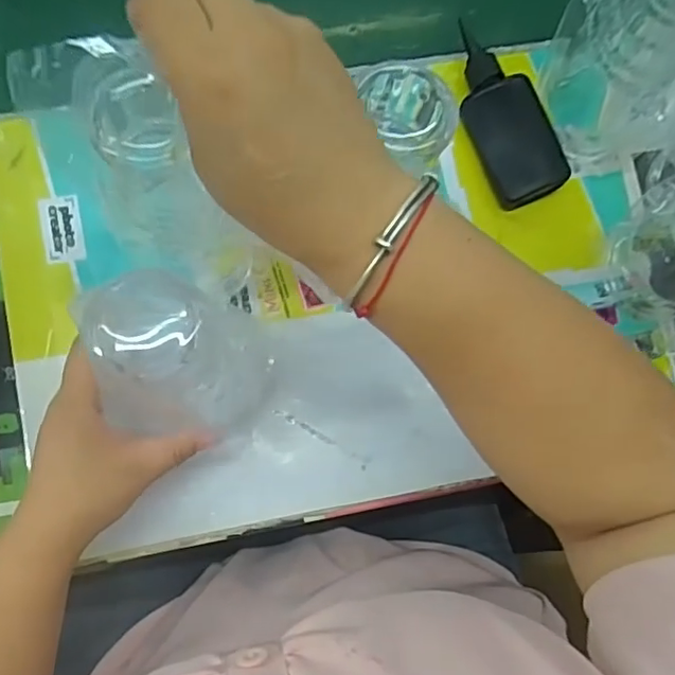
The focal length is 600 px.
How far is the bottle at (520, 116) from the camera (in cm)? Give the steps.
Edge pixels: (461, 18), (540, 200)
Real span ≈ 15.3 cm
Apparent span = √((540 - 461)² + (200 - 18)²) = 198 px
Depth = focal length · real span / apparent span = 600 · 15.3 / 198 = 46.4 cm
